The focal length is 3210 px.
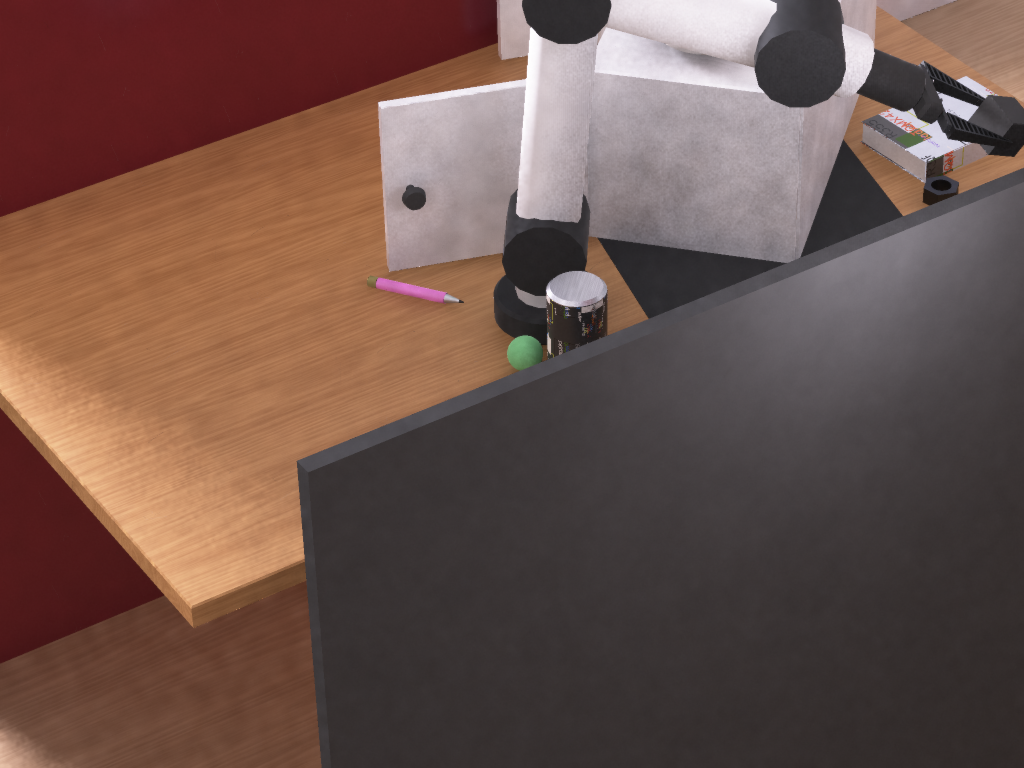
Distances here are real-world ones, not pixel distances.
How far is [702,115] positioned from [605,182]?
6.15 inches

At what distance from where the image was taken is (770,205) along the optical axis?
367.2 cm

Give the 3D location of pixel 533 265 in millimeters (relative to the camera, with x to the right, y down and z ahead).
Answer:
(24, -131, 3540)

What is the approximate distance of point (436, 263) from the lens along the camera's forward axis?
372.3 centimetres

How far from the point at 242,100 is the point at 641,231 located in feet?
1.805

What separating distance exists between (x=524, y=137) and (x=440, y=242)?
10.32 inches

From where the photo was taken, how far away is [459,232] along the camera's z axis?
12.158 ft

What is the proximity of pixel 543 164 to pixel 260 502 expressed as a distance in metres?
0.480

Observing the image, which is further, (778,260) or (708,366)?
(778,260)

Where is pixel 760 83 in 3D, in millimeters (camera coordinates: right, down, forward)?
(255, -309, 3303)

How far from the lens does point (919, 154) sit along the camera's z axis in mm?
3838

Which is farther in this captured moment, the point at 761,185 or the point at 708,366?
the point at 761,185

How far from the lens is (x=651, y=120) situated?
3648 mm

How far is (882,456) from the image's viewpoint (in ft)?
10.677

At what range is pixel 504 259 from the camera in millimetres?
3538

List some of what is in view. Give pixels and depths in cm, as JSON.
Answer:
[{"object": "nut", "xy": [939, 189], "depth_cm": 381.8}, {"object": "block", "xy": [1001, 122], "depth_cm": 342.8}]

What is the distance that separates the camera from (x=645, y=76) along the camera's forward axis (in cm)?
362.0

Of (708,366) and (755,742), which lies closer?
(708,366)
